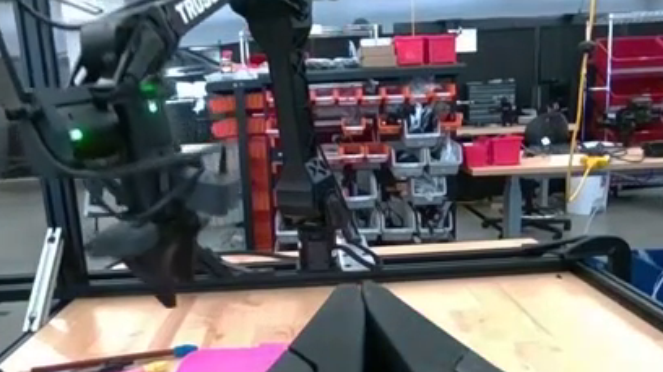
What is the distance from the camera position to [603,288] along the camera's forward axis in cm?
68.3

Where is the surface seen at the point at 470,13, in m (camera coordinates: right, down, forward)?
(1.165, -1.450, 4.590)

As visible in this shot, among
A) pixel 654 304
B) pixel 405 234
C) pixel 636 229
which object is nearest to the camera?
pixel 654 304

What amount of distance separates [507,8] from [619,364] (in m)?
4.566

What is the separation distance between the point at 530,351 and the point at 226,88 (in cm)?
217.7

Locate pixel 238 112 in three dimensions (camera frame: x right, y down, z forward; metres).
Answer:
(-0.440, -0.339, 2.469)

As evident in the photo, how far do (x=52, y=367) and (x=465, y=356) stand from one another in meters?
0.569

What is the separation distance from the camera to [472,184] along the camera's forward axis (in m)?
2.559

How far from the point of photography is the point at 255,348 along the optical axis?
50.2cm

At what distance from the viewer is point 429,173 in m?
2.193

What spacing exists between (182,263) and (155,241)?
0.064m

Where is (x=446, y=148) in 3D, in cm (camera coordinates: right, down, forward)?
(46.7, -15.1, 220.9)

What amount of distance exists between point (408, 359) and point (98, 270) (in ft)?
2.668

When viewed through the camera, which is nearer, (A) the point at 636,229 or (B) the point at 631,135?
(B) the point at 631,135

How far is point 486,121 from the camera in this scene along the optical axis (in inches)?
145.11

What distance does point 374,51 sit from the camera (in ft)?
7.362

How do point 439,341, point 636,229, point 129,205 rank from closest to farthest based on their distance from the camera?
point 439,341 → point 129,205 → point 636,229

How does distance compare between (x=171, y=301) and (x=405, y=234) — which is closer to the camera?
(x=171, y=301)

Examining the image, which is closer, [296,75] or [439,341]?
[439,341]

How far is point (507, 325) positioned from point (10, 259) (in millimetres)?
3134

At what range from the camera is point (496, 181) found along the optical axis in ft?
8.457

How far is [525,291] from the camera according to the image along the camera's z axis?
69.1 cm

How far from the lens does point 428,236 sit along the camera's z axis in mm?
2244
